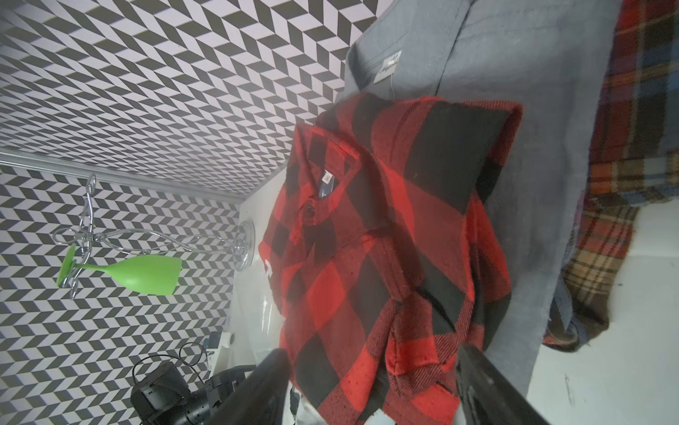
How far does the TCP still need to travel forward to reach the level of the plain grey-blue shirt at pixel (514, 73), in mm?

77

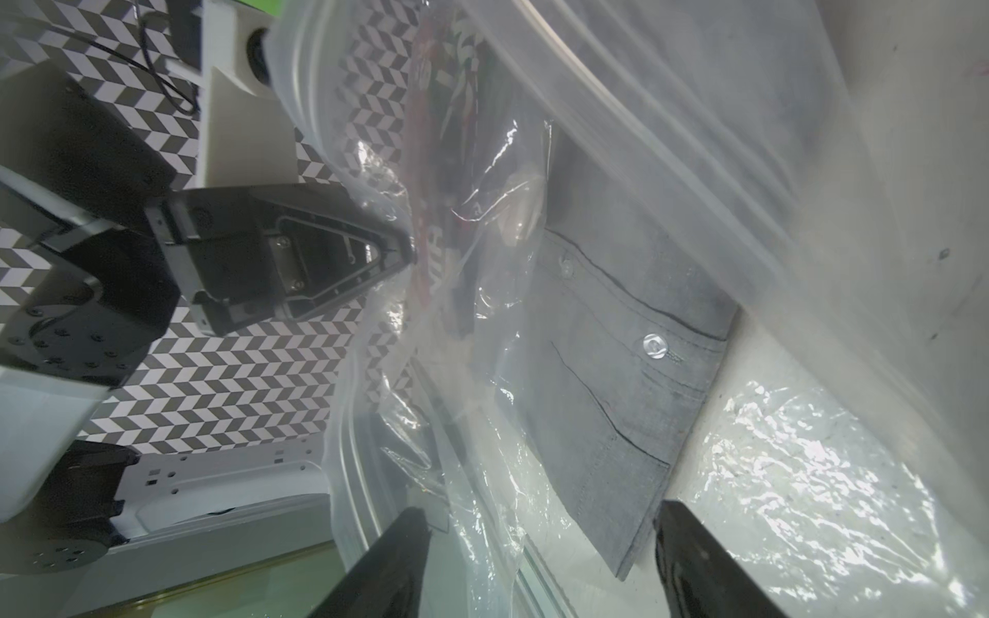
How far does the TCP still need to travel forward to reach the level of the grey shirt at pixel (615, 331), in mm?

110

